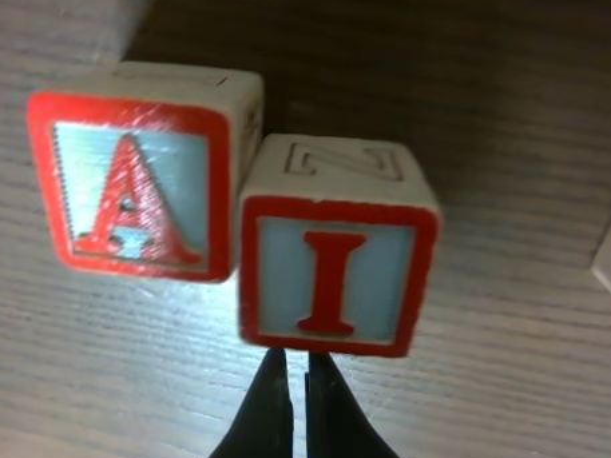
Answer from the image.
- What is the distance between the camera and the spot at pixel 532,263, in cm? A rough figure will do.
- 10 cm.
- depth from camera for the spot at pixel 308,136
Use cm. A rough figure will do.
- 9 cm.
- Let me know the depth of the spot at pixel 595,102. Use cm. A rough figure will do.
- 8 cm.
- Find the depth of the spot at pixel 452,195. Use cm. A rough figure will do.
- 9 cm.
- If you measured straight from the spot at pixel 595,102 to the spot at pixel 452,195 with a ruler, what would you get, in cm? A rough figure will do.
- 3 cm.
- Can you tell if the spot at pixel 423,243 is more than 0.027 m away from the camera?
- Yes.
